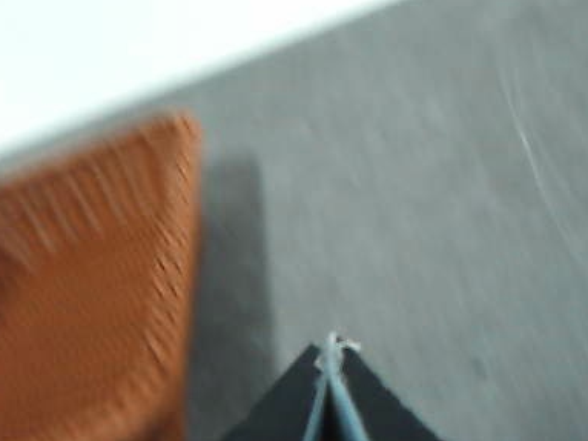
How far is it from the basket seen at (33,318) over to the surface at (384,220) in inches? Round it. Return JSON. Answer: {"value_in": 9}
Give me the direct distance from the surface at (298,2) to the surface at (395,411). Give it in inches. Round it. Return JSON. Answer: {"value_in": 27}
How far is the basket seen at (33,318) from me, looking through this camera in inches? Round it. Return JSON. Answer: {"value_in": 18}
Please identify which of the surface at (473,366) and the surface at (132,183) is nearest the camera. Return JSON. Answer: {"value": "surface at (473,366)"}
